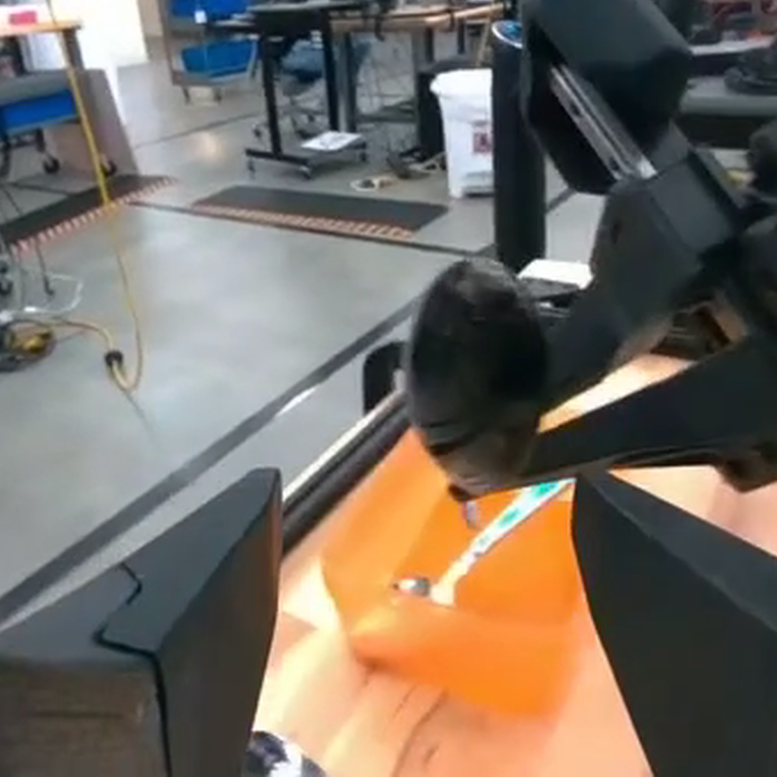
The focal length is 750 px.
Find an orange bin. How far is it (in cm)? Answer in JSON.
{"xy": [490, 649], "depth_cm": 33.2}
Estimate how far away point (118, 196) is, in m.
4.492
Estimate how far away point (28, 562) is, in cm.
173.2
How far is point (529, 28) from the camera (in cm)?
18.9
